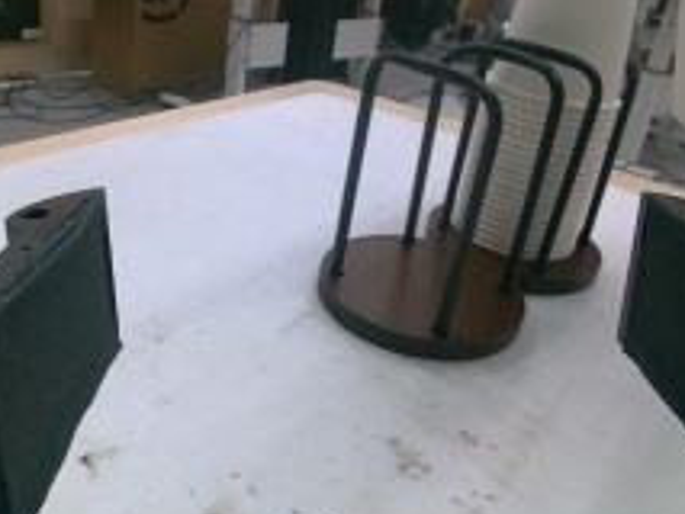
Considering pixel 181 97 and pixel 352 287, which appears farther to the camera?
pixel 181 97

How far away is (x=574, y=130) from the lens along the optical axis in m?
0.375

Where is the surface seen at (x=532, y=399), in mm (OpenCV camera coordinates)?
(83, 63, 316)

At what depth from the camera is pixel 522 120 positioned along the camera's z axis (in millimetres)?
381

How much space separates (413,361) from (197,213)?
176 millimetres

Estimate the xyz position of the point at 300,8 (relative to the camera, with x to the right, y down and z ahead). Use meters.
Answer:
(-0.094, -0.551, 1.515)

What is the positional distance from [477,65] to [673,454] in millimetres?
215

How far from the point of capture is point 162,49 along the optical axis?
8.714 ft

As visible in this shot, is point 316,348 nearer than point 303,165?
Yes

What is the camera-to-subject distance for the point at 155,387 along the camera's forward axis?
28.2cm

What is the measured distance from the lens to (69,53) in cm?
283.5

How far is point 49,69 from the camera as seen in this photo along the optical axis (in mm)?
2807

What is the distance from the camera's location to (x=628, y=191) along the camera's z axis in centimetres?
59.2

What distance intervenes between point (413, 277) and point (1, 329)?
1.043ft

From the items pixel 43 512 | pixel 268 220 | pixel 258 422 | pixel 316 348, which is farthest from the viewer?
pixel 268 220

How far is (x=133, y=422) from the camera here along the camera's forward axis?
263mm

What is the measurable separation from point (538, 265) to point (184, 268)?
0.648 feet

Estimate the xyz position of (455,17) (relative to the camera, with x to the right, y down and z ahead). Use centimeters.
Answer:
(59.4, -127.9, 370.0)

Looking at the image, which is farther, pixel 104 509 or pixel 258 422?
pixel 258 422

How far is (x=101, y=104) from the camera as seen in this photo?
259.7 centimetres

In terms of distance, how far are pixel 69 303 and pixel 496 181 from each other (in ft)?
1.134

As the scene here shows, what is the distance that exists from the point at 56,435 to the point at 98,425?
0.640 ft

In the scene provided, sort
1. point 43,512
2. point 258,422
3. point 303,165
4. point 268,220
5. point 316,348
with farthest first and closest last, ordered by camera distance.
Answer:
1. point 303,165
2. point 268,220
3. point 316,348
4. point 258,422
5. point 43,512
